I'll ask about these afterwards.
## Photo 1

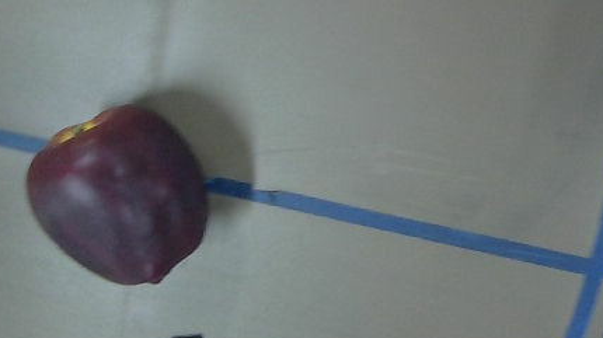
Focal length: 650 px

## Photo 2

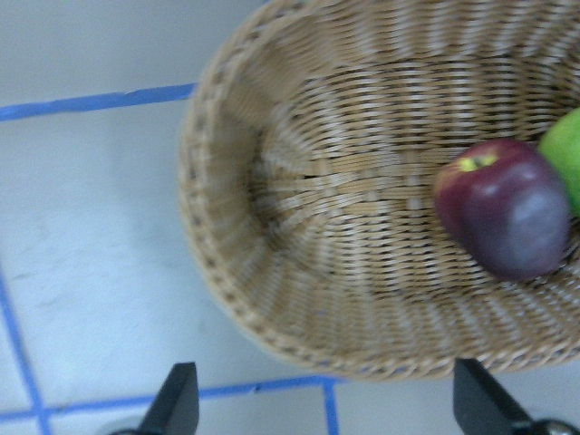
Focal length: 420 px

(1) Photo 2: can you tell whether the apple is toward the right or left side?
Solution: Right.
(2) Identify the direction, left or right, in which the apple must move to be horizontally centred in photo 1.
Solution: Right.
